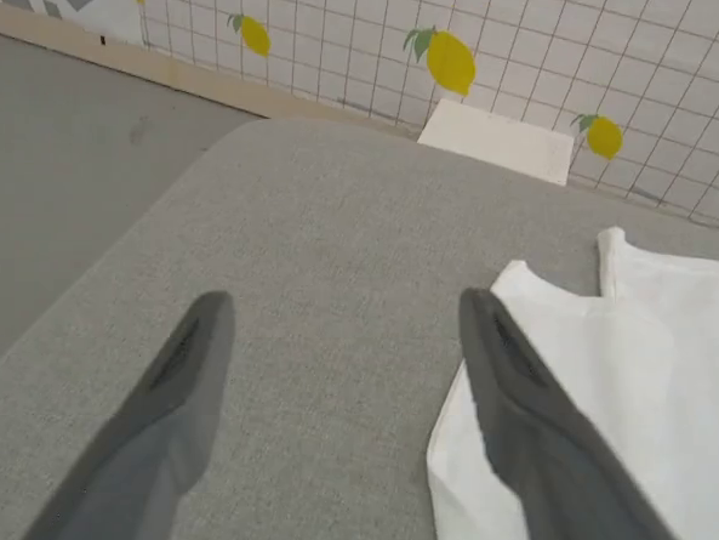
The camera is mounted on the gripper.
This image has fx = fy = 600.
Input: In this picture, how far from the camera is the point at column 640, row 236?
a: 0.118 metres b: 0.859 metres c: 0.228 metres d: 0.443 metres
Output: d
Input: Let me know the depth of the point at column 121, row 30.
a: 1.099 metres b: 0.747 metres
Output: a
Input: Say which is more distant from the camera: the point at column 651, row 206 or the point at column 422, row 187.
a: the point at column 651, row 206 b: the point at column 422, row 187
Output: a
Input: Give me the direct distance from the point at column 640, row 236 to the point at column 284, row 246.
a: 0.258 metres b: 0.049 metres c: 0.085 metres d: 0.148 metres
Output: a
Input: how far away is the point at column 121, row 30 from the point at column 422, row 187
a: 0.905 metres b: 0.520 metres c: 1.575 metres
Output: a
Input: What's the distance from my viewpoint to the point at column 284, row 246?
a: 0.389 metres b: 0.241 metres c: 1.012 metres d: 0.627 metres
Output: a
